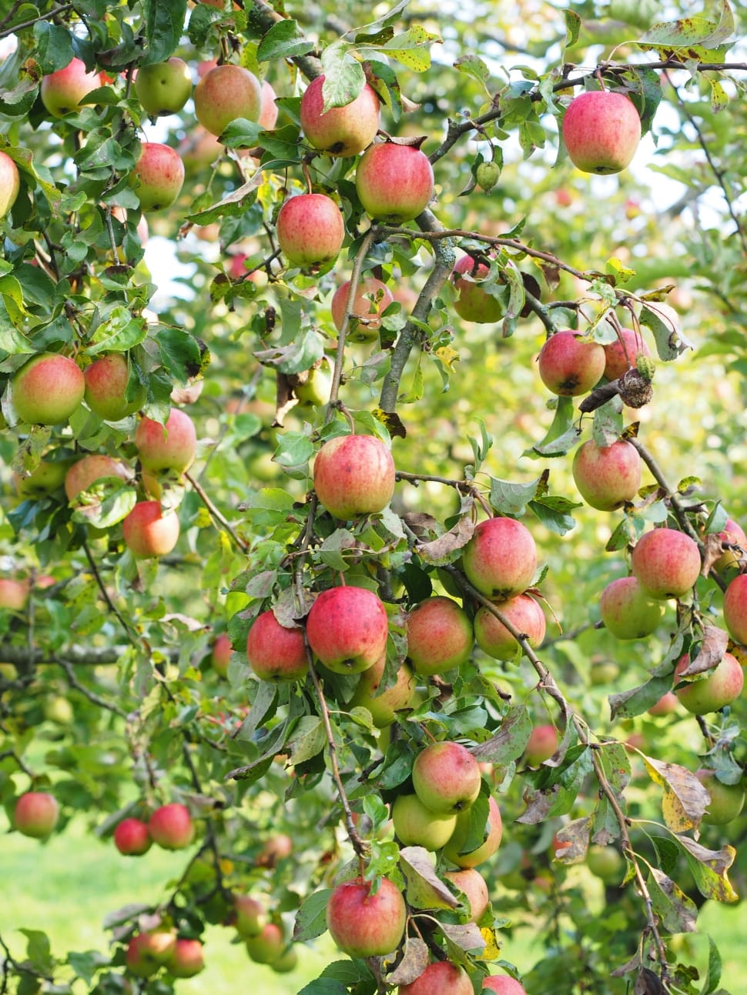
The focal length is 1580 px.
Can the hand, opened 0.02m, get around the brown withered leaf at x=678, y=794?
nope
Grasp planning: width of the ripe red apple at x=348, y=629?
0.07m
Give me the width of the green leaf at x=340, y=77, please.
0.03m
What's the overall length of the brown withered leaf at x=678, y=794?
0.08m
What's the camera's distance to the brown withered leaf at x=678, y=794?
1.39m
